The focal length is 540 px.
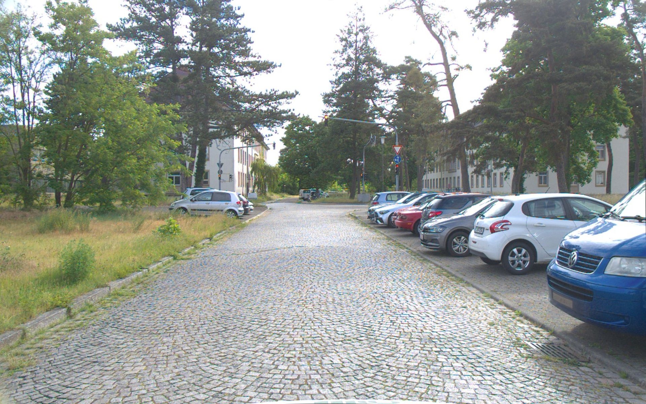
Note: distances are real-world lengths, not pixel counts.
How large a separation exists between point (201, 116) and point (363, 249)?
110 feet

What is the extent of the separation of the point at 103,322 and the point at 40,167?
77.9 ft

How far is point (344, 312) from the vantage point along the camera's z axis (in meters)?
6.94

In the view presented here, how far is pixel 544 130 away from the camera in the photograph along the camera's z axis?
27434 mm

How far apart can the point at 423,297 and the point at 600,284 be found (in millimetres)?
2888

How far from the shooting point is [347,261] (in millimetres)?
11850

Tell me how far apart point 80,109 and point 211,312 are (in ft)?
66.1

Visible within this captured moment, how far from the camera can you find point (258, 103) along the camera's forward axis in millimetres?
48691

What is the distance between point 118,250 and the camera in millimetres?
11671

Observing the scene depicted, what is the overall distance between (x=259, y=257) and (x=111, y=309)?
17.2 feet

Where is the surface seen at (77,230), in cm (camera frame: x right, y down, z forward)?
(-843, 102, 1829)

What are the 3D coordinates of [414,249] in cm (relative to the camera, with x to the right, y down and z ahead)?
(234, 131, 1482)

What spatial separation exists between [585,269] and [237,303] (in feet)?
14.3

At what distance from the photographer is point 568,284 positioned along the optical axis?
599 cm

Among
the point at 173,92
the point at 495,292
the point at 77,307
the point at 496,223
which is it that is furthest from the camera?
the point at 173,92

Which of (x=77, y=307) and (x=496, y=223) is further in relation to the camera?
(x=496, y=223)

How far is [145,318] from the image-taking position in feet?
22.1

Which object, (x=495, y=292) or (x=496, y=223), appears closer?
(x=495, y=292)

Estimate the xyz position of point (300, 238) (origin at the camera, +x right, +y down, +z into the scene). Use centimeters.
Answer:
(-88, 122, 1724)

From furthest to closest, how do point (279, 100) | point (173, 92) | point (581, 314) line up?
point (279, 100) > point (173, 92) > point (581, 314)

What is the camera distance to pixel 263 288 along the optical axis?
853cm

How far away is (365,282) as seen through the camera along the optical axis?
920 cm

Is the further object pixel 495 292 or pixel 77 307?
pixel 495 292
